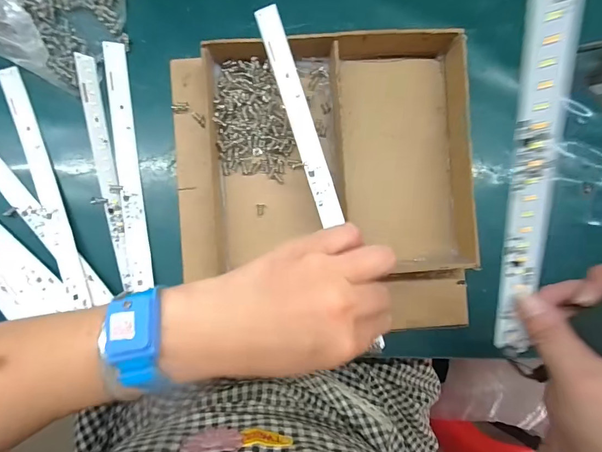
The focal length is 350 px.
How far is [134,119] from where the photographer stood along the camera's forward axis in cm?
32.5

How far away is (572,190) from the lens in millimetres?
348

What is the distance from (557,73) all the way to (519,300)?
0.133 m

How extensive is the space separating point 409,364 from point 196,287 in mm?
320

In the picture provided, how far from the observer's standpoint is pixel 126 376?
0.184m

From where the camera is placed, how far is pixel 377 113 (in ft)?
1.091

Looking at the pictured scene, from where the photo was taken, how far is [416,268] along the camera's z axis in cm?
32.6

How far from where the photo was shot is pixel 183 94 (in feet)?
1.072

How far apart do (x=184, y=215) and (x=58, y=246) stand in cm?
11.1

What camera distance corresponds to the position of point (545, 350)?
215mm

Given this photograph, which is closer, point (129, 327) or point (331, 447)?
point (129, 327)

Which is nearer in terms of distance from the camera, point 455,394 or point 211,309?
point 211,309

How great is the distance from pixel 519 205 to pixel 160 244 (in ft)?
0.903

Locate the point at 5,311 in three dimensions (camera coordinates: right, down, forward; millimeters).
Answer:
(-252, 73, 287)

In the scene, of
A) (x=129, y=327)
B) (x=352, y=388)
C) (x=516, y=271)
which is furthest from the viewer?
(x=352, y=388)

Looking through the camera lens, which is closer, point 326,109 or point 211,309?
point 211,309

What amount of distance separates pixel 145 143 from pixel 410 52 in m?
0.254

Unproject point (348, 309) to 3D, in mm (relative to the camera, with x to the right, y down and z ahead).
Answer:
(26, 47, 197)

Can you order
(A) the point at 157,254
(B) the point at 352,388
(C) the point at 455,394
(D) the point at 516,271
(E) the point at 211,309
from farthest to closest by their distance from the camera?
(C) the point at 455,394
(B) the point at 352,388
(A) the point at 157,254
(D) the point at 516,271
(E) the point at 211,309

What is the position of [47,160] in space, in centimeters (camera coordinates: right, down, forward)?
(-23.2, -6.0, 31.6)

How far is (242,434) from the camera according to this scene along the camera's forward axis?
0.237 metres

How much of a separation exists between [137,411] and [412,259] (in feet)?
1.014

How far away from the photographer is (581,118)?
35.1 centimetres
